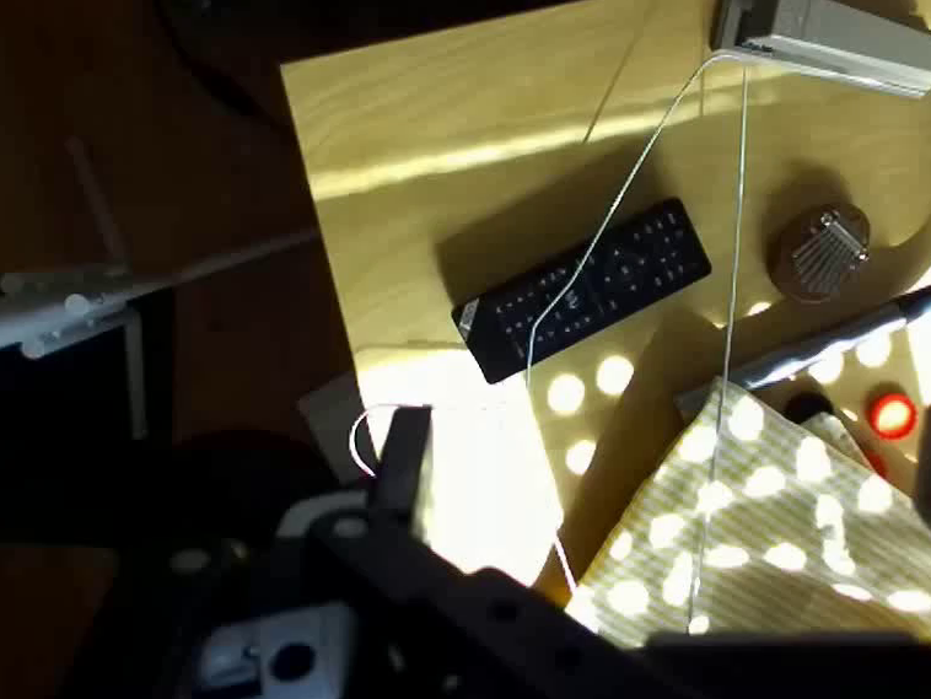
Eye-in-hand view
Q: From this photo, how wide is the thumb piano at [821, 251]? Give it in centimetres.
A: 7.1 centimetres.
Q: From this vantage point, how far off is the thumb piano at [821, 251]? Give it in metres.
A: 0.568 metres.
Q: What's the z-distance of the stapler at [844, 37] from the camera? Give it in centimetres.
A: 52.8 centimetres.
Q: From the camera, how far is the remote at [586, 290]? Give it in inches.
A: 21.9 inches.
